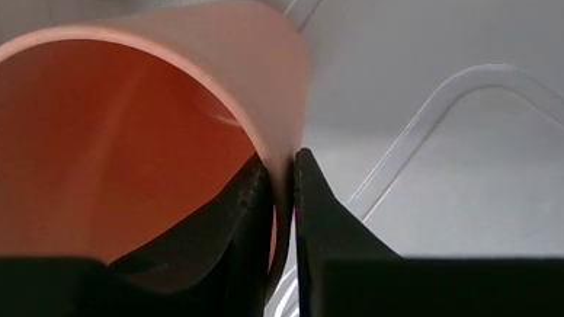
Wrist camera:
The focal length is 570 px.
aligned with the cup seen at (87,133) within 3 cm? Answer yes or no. No
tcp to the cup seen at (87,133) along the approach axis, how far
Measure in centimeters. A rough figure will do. 2
